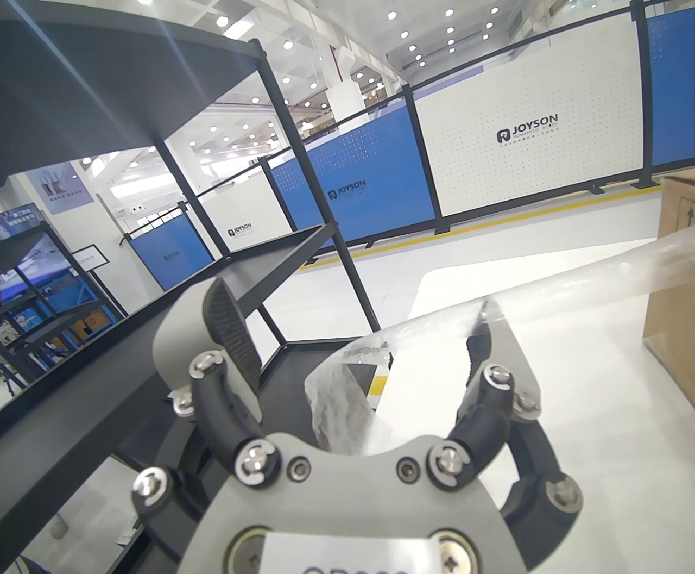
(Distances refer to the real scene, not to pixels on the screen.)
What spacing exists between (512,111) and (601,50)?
2.075 ft

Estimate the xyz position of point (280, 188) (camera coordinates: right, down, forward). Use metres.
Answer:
(-0.727, -0.979, 2.540)

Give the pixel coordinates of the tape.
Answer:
(570, 287)

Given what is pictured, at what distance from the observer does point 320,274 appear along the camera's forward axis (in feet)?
8.125

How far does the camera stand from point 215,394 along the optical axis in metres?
0.066

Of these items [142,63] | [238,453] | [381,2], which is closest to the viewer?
[238,453]

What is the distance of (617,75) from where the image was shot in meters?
1.430

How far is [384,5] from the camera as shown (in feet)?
11.311

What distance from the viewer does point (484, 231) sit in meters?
2.031

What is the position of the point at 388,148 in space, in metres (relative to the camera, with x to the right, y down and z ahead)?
(0.277, -1.148, 2.120)

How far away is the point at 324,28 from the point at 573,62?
3352mm

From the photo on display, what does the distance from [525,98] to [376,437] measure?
91.81 inches

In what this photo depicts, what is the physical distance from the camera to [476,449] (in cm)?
6.5

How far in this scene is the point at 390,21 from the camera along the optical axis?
3.695m

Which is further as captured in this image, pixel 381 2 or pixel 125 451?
pixel 381 2

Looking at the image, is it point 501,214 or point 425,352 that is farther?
point 501,214

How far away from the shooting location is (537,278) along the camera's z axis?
0.382 metres

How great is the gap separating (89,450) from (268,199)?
273.4 centimetres
